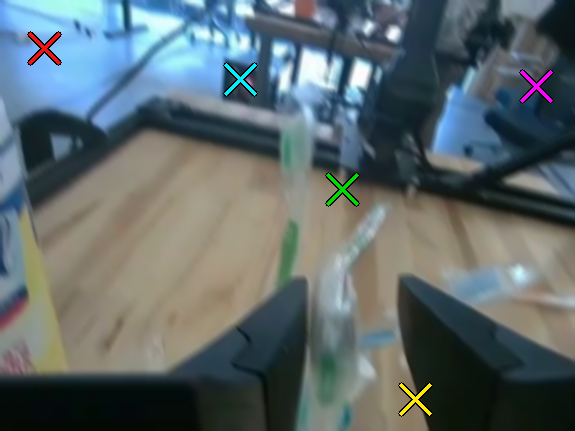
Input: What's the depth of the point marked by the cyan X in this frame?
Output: 236 cm
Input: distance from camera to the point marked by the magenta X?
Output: 244 cm
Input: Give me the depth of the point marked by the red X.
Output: 332 cm
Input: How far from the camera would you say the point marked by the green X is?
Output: 55 cm
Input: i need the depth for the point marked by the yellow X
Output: 29 cm
